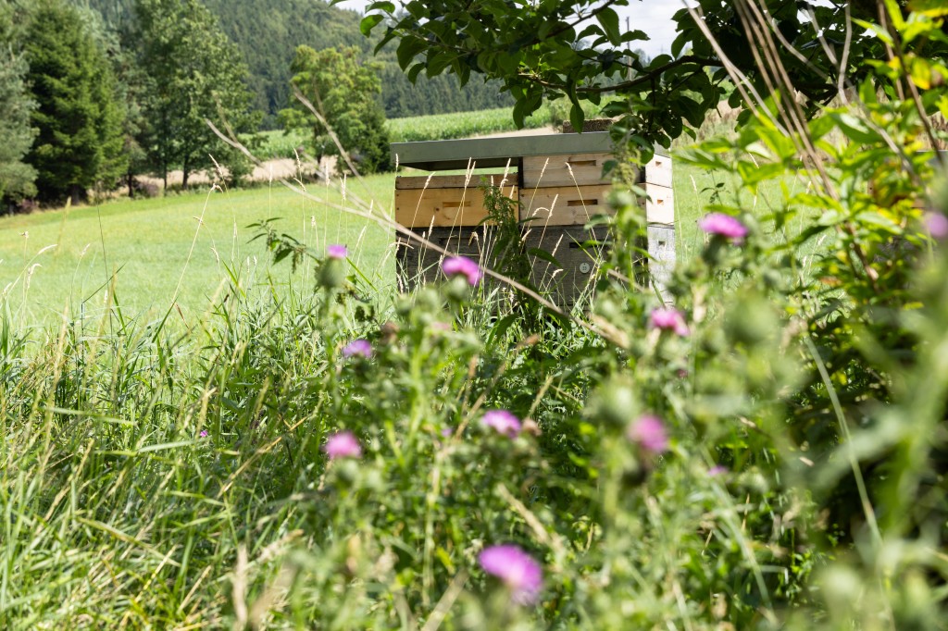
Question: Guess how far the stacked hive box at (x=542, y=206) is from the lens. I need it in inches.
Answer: Approx. 191.4 in.

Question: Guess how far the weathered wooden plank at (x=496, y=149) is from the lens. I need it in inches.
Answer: Approx. 183.9 in.

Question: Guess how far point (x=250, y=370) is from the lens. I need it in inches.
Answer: Approx. 137.9 in.

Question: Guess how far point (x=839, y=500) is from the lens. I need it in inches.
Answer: Approx. 103.4 in.

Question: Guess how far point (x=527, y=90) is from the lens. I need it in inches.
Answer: Approx. 137.4 in.

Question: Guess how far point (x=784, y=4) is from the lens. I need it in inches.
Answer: Approx. 131.6 in.

